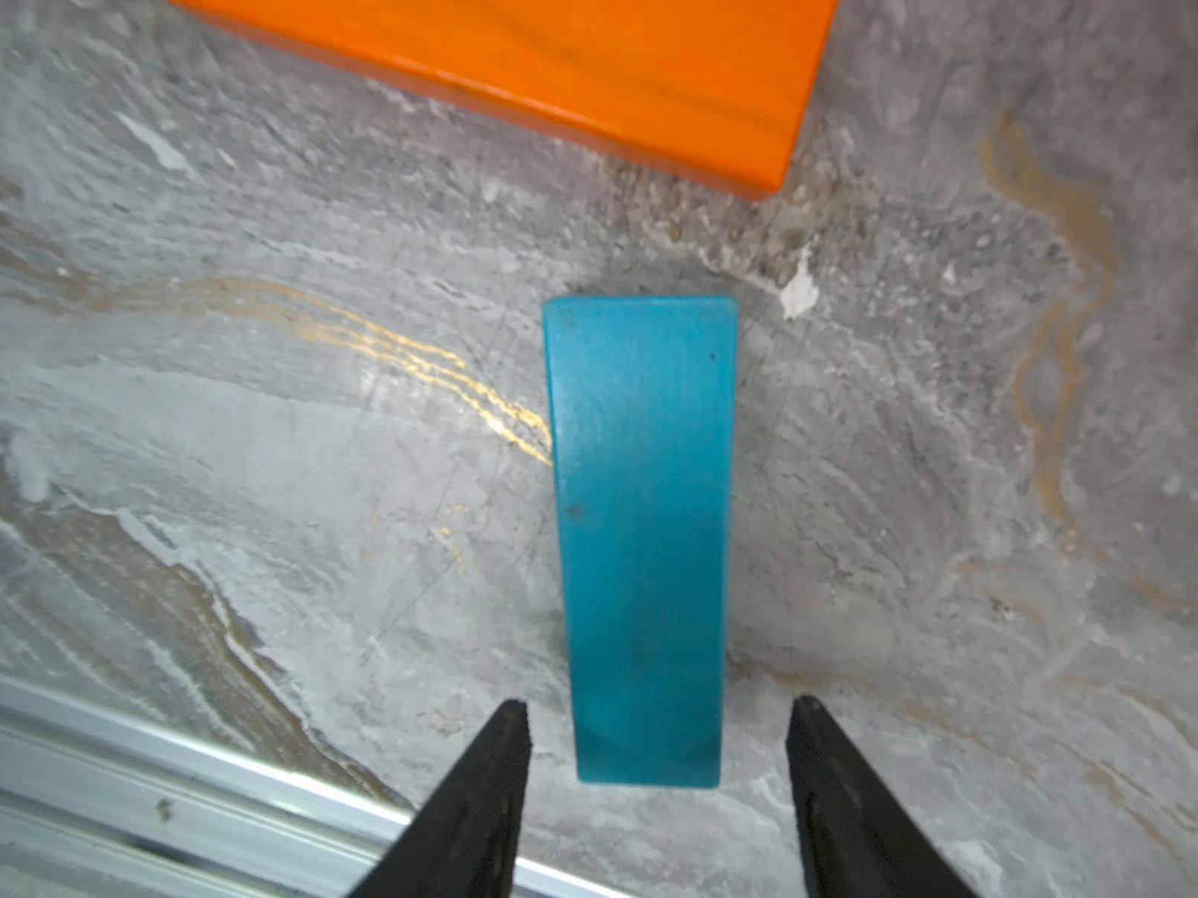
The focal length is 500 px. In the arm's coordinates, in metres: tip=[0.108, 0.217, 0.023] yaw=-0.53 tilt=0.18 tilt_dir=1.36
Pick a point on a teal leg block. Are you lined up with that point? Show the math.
Teal leg block: at (640, 357)
Where the gripper would land: (667, 726)
Error right in the picture ≈ -0.005 m
Error up in the picture ≈ 0.066 m
Picture right, in the arm's axes = (cos(yaw), sin(yaw)) = (cos(-0.53), sin(-0.53)) = (0.863, -0.506)
Picture up, in the arm's axes = (-sin(yaw), cos(yaw)) = (0.506, 0.863)
Move = error right × picture right + error up × picture up = -0.005 × (0.863, -0.506) + 0.066 × (0.506, 0.863) = (0.029, 0.059) m
New position = tip + move = (0.108, 0.217) + (0.029, 0.059) = (0.137, 0.276) m
Distance to move = √(0.029² + 0.059²) = 0.066 m
Lined up (within 0.02 m)? 0.066 ≥ 0.02, so no
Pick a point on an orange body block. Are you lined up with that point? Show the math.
Orange body block: at (680, 85)
Where the gripper would land: (667, 726)
Error right in the picture ≈ 0.001 m
Error up in the picture ≈ 0.099 m
Picture right, in the arm's axes = (cos(yaw), sin(yaw)) = (cos(-0.53), sin(-0.53)) = (0.863, -0.506)
Picture up, in the arm's axes = (-sin(yaw), cos(yaw)) = (0.506, 0.863)
Move = error right × picture right + error up × picture up = 0.001 × (0.863, -0.506) + 0.099 × (0.506, 0.863) = (0.051, 0.085) m
New position = tip + move = (0.108, 0.217) + (0.051, 0.085) = (0.159, 0.302) m
Distance to move = √(0.051² + 0.085²) = 0.099 m
Lined up (within 0.02 m)? 0.099 ≥ 0.02, so no
